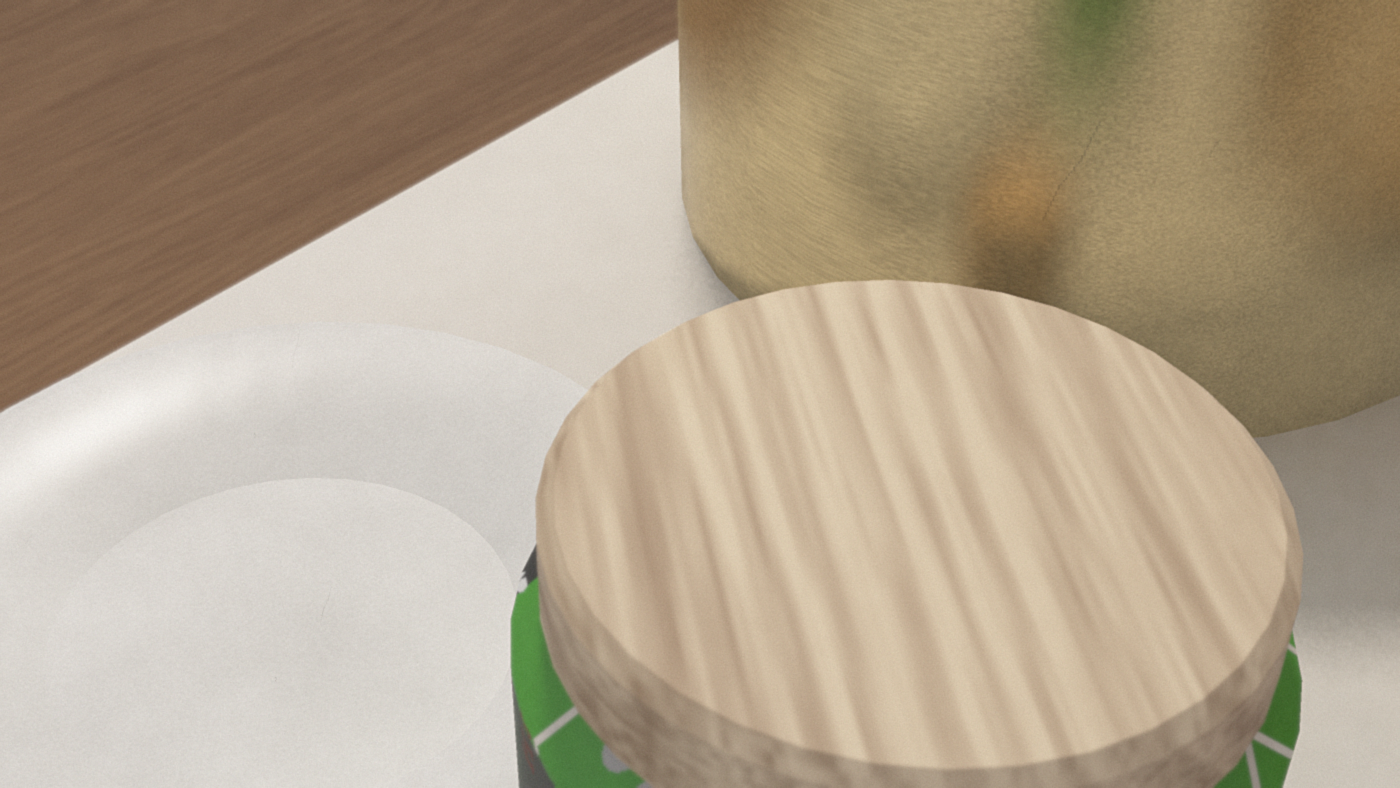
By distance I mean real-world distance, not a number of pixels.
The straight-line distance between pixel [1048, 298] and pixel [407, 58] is 1895 millimetres.
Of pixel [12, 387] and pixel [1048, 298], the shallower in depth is pixel [1048, 298].
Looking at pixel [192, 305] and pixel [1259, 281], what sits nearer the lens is pixel [1259, 281].
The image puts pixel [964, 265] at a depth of 383 millimetres.
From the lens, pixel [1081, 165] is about 361 millimetres away.
